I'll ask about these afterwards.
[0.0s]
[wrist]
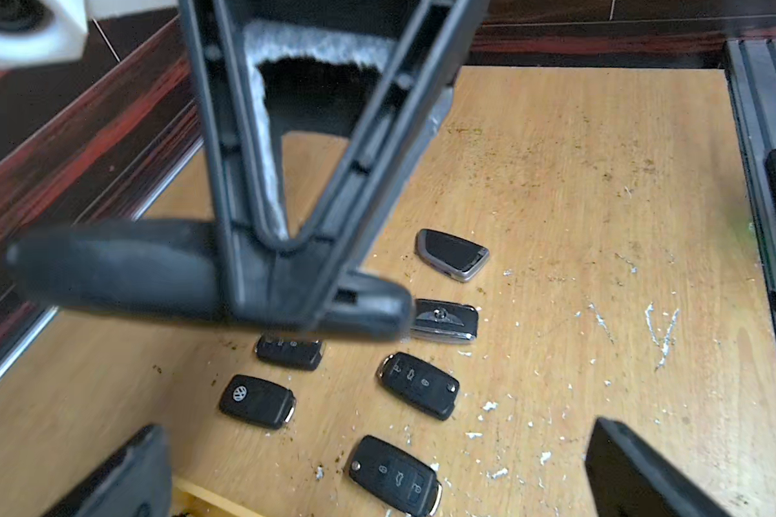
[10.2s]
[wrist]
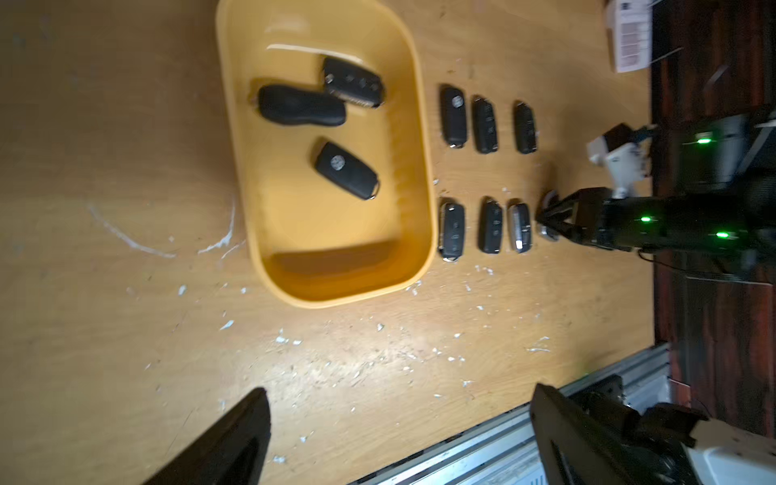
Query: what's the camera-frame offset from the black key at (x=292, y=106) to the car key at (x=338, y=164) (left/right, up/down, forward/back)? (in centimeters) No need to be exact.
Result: Right 4 cm, down 4 cm and forward 2 cm
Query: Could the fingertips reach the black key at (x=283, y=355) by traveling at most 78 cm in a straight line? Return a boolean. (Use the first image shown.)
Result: True
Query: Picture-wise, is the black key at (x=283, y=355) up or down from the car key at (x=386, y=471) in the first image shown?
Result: Up
